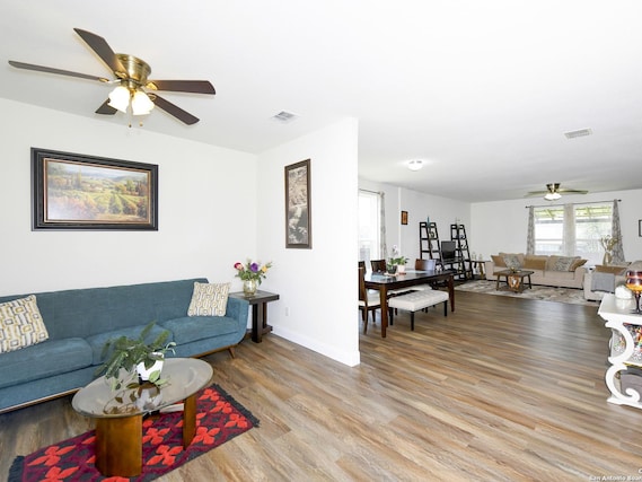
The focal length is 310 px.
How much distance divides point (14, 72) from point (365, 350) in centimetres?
402

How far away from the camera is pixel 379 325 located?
15.3 feet

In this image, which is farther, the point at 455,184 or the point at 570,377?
the point at 455,184

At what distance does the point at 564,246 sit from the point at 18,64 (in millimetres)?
11124

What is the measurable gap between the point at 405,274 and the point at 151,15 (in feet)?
14.1

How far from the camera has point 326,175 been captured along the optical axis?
3.45m

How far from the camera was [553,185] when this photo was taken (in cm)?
672

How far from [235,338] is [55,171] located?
2392 mm

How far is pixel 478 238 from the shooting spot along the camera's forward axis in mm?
10381

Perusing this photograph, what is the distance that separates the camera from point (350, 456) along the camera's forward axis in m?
1.86

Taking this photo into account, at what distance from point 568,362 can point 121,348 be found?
13.3ft

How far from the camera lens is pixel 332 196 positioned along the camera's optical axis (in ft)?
11.1

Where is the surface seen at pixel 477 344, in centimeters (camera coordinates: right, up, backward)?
(191, -126, -373)

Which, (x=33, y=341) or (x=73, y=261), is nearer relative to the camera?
(x=33, y=341)

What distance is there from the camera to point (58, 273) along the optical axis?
119 inches

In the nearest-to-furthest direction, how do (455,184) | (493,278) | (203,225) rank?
(203,225), (455,184), (493,278)

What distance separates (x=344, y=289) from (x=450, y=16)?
240 cm

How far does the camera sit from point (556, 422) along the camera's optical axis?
215 cm

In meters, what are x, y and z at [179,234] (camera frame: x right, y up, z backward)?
(-1.73, 0.08, -3.80)

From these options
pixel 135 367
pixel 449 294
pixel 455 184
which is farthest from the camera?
pixel 455 184

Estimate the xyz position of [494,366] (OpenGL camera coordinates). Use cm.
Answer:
(177, -127, -311)

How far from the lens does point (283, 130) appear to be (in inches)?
139

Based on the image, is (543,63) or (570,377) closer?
(543,63)
